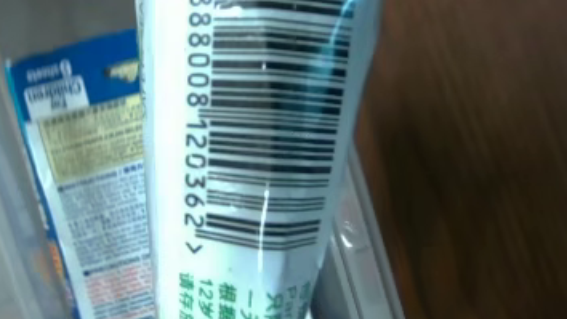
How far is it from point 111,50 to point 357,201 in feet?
0.486

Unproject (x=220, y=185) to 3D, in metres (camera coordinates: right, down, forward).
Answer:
(-0.007, 0.003, 0.054)

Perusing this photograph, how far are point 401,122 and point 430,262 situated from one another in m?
0.076

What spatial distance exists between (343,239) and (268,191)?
22.9 cm

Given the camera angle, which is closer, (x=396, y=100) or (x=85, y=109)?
(x=85, y=109)

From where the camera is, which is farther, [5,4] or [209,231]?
[5,4]

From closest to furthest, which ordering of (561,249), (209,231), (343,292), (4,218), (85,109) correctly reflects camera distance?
1. (209,231)
2. (85,109)
3. (4,218)
4. (343,292)
5. (561,249)

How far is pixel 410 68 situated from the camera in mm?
286

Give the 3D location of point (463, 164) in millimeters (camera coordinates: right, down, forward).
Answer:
(95, 3, 293)

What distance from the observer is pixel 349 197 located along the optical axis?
0.279 m

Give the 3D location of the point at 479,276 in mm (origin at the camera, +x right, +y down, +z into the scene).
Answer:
(105, 63, 295)

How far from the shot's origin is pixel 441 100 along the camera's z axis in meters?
0.290

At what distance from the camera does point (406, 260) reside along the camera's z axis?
285 millimetres

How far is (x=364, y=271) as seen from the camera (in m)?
0.280

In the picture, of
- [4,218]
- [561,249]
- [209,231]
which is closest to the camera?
[209,231]

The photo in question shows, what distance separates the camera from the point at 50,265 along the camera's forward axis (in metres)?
0.243

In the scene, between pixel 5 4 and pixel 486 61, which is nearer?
pixel 5 4

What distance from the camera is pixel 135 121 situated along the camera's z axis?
197mm

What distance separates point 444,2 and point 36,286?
0.257 m

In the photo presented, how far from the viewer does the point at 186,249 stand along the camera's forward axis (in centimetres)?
5.7

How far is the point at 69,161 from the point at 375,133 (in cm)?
15.8

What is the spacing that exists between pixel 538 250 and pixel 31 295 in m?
0.270

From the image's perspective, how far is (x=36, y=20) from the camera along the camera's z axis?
0.243m
